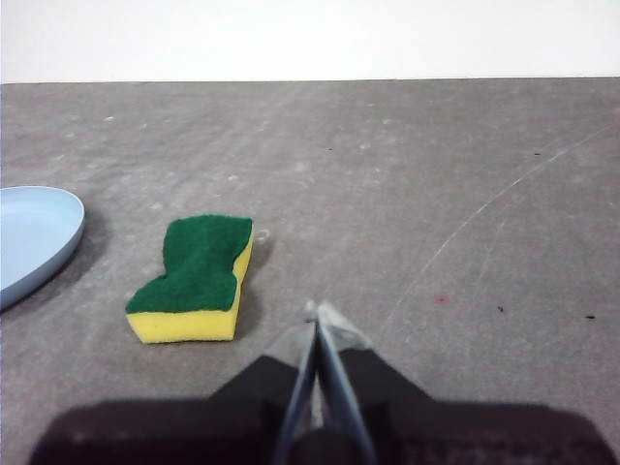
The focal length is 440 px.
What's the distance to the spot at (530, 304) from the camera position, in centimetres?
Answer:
29.0 centimetres
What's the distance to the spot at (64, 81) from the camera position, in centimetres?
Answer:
87.5 centimetres
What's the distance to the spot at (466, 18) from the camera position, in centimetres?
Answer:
66.6 centimetres
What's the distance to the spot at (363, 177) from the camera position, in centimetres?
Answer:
45.5 centimetres
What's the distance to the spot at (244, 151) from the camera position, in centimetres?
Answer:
53.3 centimetres
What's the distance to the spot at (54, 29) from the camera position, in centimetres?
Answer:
81.4 centimetres
